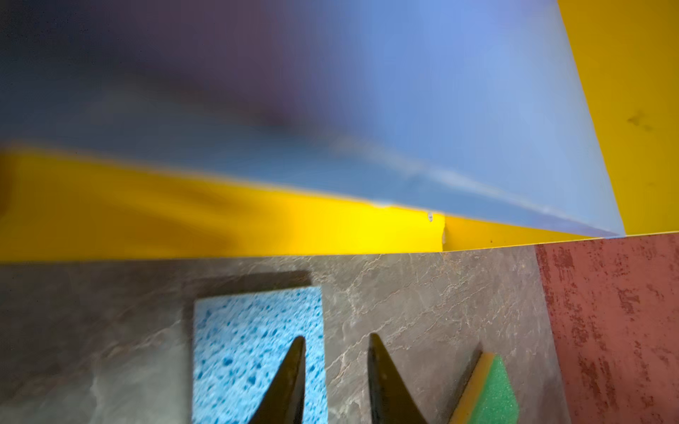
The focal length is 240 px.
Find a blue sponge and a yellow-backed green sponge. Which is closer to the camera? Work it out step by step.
Blue sponge: pixel (246, 327), depth ≈ 13.2 cm
Yellow-backed green sponge: pixel (486, 405), depth ≈ 24.8 cm
Depths: 13.2 < 24.8
Answer: blue sponge
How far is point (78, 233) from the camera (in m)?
0.101
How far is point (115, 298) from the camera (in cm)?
11.3
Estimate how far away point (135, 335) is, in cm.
11.5
